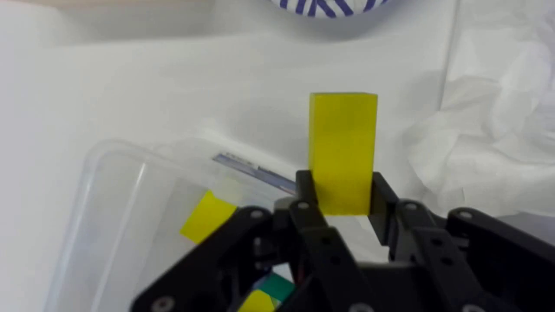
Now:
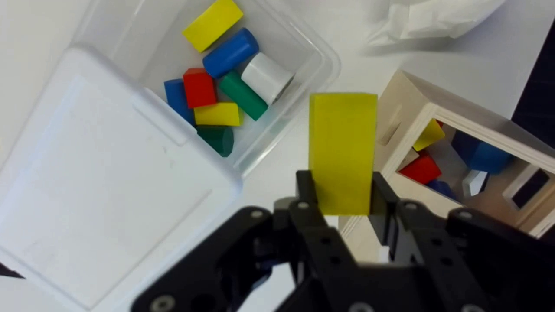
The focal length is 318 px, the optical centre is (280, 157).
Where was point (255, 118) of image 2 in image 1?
out of view
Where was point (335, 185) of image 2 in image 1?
moved
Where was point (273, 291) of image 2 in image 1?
out of view
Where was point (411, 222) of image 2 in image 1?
on the gripper
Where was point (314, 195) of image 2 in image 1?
on the gripper
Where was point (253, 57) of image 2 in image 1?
hidden
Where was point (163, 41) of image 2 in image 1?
[162, 245]
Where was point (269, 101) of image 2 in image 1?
hidden
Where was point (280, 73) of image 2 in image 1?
hidden
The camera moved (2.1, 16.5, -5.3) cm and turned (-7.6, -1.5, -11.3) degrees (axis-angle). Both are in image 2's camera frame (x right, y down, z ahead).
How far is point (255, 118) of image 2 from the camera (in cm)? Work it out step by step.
Match in image 1: out of view, so can't triangulate
Estimated depth ≈ 39.1 cm
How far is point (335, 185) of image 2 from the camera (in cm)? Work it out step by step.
Match in image 1: it moved, so can't triangulate
Estimated depth ≈ 15.5 cm
